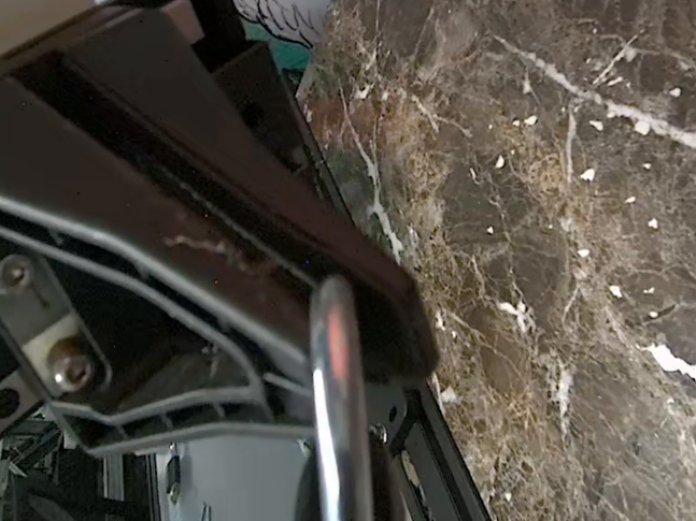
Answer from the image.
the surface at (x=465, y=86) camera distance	44.8 centimetres
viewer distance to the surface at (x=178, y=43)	12.0 centimetres
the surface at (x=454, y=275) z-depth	44.2 centimetres
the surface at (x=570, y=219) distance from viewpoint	35.7 centimetres
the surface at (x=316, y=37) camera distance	74.1 centimetres
